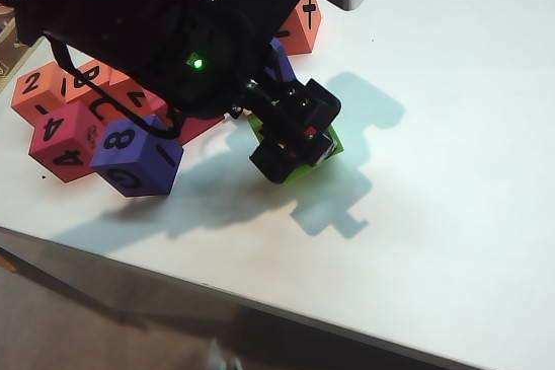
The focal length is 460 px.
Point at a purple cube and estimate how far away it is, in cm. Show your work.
Pixel: (138, 162)
Edge pixels: (98, 145), (173, 178)
Size in the image = sqrt((173 - 98)**2 + (178 - 145)**2) = 82 px
Actual size ~ 6.9 cm
Distance from the camera = focal length * actual size / size in the image = 460 * 6.9 / 82 = 38.7 cm
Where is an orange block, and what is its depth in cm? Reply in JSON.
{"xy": [38, 93], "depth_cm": 49.0}
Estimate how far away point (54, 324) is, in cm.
138.3
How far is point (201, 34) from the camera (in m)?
0.223
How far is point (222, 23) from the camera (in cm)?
23.1
